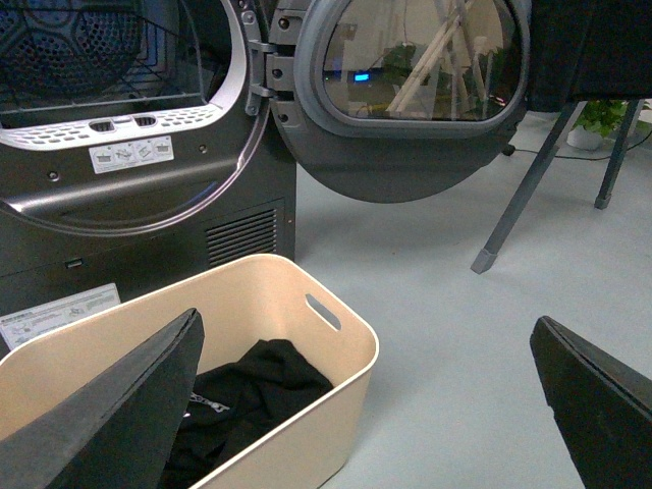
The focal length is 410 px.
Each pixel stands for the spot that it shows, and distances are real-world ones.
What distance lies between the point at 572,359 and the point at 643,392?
0.014m

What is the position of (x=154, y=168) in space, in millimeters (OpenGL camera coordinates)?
(-269, 129, -637)

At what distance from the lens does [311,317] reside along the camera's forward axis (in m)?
0.558

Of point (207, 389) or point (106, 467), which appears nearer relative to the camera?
point (106, 467)

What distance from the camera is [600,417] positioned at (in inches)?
3.07

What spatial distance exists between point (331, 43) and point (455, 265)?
723 millimetres

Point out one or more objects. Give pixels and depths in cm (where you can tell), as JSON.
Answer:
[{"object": "black garment", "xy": [256, 383], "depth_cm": 57.1}, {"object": "hamper", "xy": [260, 295]}]

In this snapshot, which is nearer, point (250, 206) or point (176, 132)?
point (176, 132)

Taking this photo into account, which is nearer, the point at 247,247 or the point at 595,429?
the point at 595,429

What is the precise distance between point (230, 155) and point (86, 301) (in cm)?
33.6

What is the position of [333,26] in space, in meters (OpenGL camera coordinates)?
(0.012, 0.341, -0.617)

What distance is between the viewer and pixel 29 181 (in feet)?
1.750

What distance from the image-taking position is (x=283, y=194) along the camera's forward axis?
32.20 inches

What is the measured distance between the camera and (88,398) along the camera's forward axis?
0.068 meters

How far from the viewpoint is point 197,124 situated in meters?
0.662

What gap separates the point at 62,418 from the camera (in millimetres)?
64

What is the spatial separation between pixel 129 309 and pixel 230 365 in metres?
0.178

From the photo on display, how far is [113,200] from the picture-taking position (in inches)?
23.93
